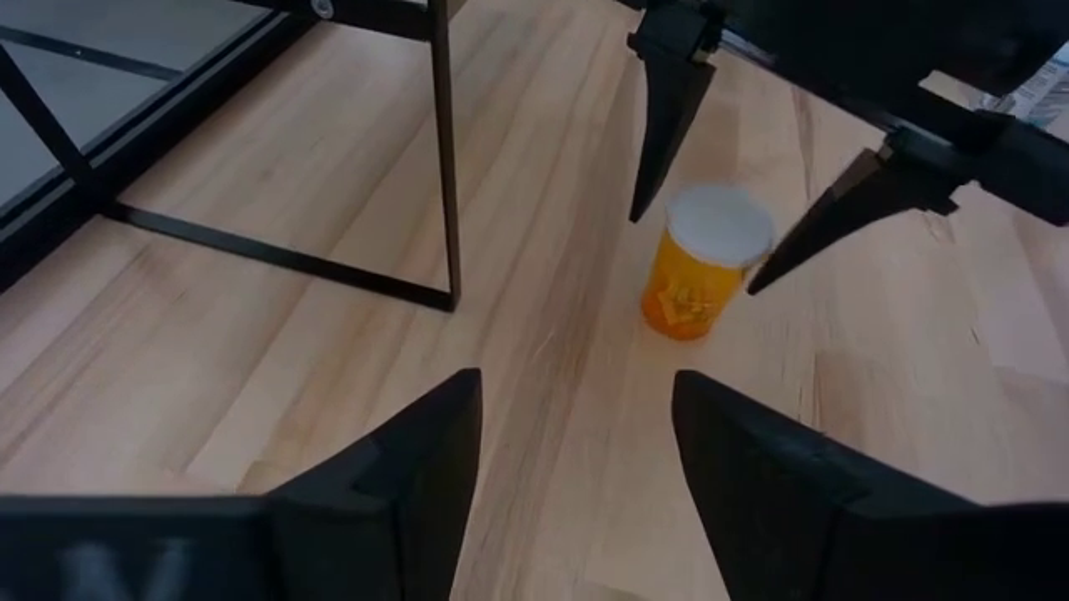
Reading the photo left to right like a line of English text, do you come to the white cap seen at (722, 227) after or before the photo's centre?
After
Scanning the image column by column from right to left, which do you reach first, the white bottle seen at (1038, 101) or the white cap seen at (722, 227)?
The white bottle
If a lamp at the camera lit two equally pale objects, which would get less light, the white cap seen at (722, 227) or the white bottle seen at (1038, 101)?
The white bottle
